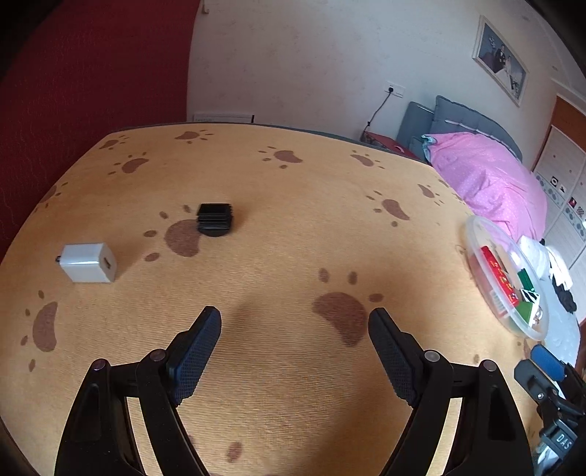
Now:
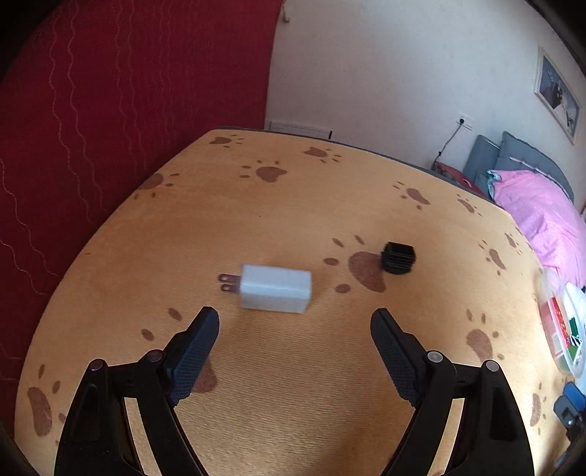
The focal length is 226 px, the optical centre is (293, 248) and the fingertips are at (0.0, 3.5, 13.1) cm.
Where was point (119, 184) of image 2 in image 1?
[21, 204]
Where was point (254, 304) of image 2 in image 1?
[76, 277]
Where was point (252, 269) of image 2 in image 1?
[67, 248]
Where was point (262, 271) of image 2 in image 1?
[73, 249]
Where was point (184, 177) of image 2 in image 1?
[70, 184]
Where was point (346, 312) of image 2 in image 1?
[149, 279]
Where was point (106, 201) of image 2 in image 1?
[16, 218]
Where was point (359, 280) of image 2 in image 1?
[171, 247]
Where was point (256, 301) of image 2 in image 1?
[75, 274]
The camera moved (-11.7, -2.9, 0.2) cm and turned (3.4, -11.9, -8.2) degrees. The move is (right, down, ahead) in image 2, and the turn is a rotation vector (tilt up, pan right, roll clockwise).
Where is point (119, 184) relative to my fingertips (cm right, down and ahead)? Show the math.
Same point in image 1: (21, 204)
Lens distortion: too large to triangulate
Depth ≈ 20.9 cm
Right of the camera ≈ -21.4 cm
Down from the camera ≈ -7.9 cm
Offset = (right, down, depth) − fingertips = (-21.4, -7.9, 20.9) − (0.0, 3.5, 13.1) = (-21.4, -11.4, 7.8) cm
Between the fingers? no
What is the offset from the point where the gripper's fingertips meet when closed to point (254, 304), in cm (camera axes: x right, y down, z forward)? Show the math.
Same point in image 1: (76, 277)
Lens distortion: too large to triangulate
Depth ≈ 14.2 cm
Right of the camera = (x − centre x) × depth / focal length = (254 − 293) × 14.2 / 226 = -2.5 cm
Down from the camera = (y − centre y) × depth / focal length = (304 − 248) × 14.2 / 226 = 3.5 cm
Offset = (right, down, depth) − fingertips = (-2.5, 3.5, 14.2) − (0.0, 3.5, 13.1) = (-2.5, 0.0, 1.1) cm
Between the fingers? maybe
